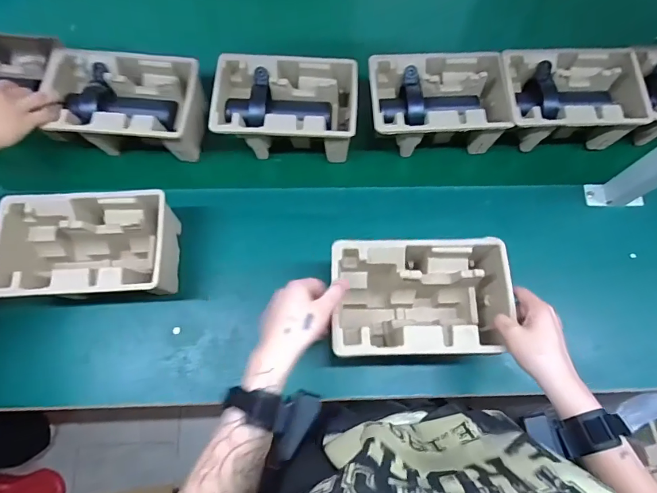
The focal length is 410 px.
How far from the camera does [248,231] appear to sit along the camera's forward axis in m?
0.673

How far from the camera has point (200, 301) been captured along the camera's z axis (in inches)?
25.98

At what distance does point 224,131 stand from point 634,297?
58.03 inches

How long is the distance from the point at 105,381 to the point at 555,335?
2.134 ft

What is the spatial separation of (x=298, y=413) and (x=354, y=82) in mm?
499

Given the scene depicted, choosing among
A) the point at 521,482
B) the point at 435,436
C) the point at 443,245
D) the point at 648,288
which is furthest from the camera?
the point at 648,288

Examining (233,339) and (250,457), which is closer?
(250,457)

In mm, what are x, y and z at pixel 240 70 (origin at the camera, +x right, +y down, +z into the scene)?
(-143, -289, 687)

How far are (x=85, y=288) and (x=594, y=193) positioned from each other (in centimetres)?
81.3

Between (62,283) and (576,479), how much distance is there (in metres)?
0.604

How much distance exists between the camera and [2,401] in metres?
0.660

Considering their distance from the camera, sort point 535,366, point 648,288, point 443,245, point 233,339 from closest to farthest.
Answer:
point 535,366 → point 443,245 → point 233,339 → point 648,288

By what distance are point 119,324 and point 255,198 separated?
285 mm

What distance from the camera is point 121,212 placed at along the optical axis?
2.041 ft

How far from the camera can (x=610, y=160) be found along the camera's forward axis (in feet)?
2.510

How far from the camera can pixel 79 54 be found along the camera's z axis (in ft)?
2.239

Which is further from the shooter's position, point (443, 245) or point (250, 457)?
point (443, 245)

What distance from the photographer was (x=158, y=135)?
66.0 cm

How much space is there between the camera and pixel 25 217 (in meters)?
0.606

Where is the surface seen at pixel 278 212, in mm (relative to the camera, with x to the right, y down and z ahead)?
(-82, -55, 683)

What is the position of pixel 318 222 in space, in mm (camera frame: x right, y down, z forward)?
(-16, -41, 703)

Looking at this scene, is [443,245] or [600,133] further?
[600,133]

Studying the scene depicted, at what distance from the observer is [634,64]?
25.71 inches
